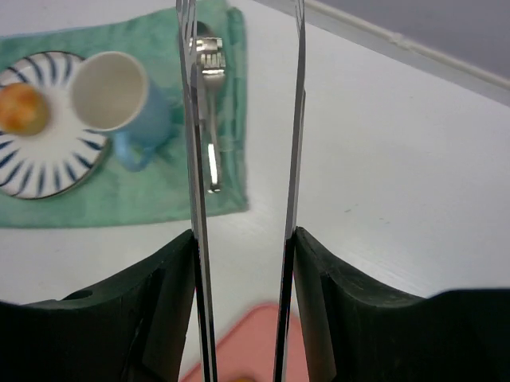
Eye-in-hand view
Q: With the gripper at the image centre, which of its sides is more likely to bump the bread seen at (24, 107), right or left? Return JSON.
A: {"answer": "left"}
Q: As a shutter curtain closes across the frame starting from the left, which is hidden last, the bread seen at (24, 107) or the blue mug seen at (115, 99)? Return JSON.
A: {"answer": "the blue mug"}
